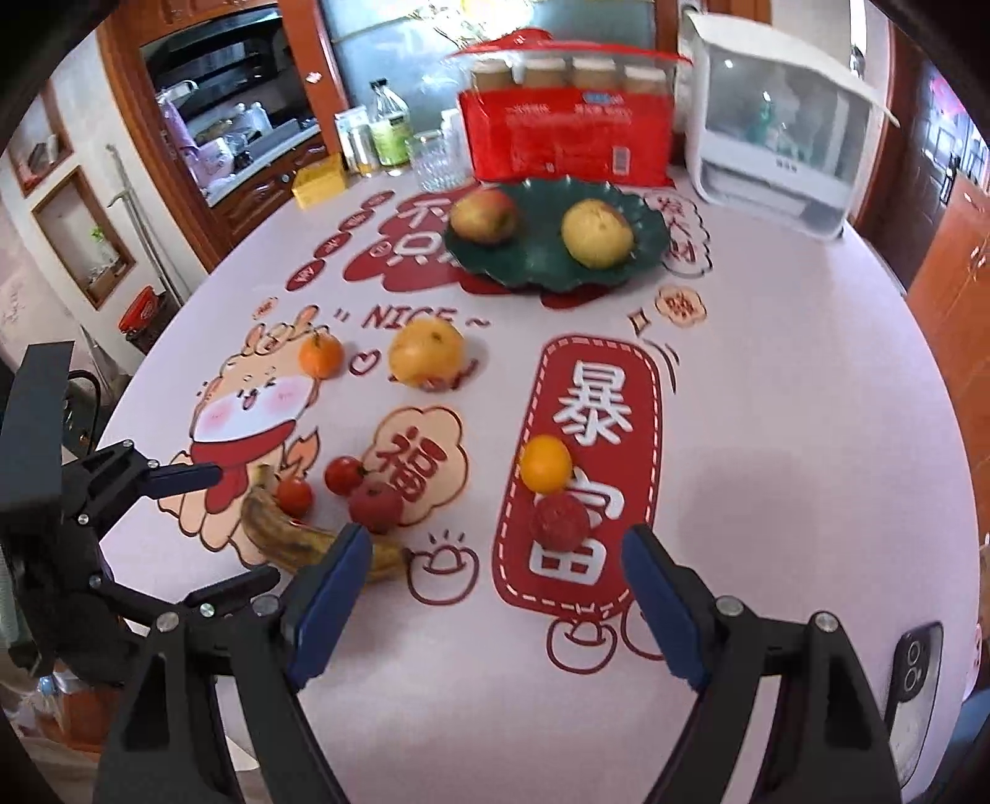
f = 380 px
With a depth crop keeping only points farther than some threshold, which of the apple or the red fruit near 560,520 could be kept while the other is removed? Format: JSON
Answer:
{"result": "the apple"}
If we cropped this photo down to only its right half, would the yellow box near 319,179 still be in it? Format: JSON
Answer:
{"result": "no"}
Starting at the camera, which would the arm touch after the longer straight move, the red fruit near 560,520 or the apple? Format: JSON
Answer:
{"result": "the apple"}
